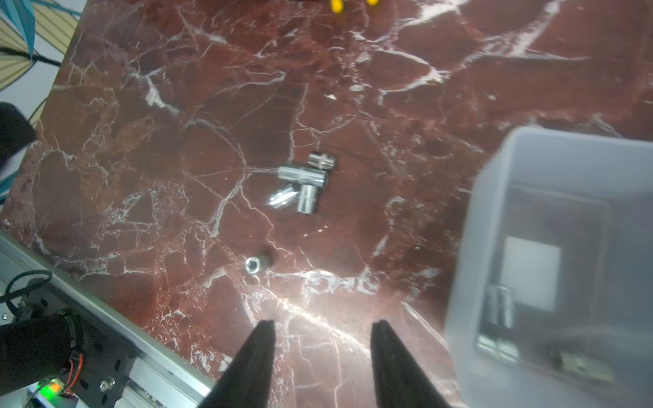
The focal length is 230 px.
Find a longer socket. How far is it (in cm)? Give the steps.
Pixel: (300, 174)
Edge pixels: (278, 171), (327, 180)
Size in the image = √((327 - 278)² + (180 - 171)²) = 50 px
True size ≈ 5.1 cm
Depth = focal length · true size / size in the image = 230 · 5.1 / 50 = 23.5 cm
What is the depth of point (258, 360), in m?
0.073
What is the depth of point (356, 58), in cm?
24.2
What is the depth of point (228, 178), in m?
0.262
